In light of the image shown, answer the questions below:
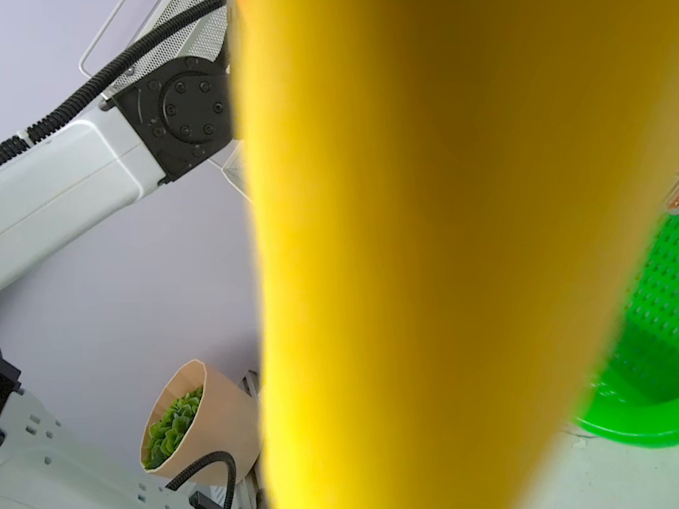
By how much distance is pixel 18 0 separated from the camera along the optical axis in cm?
44.1

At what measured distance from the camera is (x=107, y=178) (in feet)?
0.81

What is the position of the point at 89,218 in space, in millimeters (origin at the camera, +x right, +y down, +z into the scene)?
(-153, -22, 254)

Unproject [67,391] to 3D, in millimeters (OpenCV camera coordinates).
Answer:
(-393, 182, 627)

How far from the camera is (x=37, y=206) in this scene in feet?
0.80

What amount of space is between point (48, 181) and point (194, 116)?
0.299 ft

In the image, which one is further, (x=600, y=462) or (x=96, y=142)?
(x=600, y=462)

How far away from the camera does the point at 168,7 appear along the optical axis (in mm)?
477

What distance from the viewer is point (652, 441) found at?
0.22m

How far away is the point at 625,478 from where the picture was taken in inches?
11.77

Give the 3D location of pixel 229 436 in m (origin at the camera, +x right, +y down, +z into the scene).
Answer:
(-0.142, 0.216, 0.568)

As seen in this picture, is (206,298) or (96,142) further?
(206,298)

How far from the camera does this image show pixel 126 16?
47.5 cm

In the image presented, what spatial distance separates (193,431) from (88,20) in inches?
18.78

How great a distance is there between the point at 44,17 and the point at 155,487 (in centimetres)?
48.3

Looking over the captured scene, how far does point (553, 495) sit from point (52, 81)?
632mm

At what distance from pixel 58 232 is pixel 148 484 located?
9.01 inches

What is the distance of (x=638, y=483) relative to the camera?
0.29 metres

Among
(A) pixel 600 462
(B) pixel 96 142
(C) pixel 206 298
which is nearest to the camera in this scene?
(B) pixel 96 142

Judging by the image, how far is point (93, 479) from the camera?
13.07 inches

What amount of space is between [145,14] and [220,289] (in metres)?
0.37

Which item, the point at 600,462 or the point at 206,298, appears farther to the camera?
the point at 206,298

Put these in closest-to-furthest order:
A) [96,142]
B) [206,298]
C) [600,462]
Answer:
[96,142] → [600,462] → [206,298]
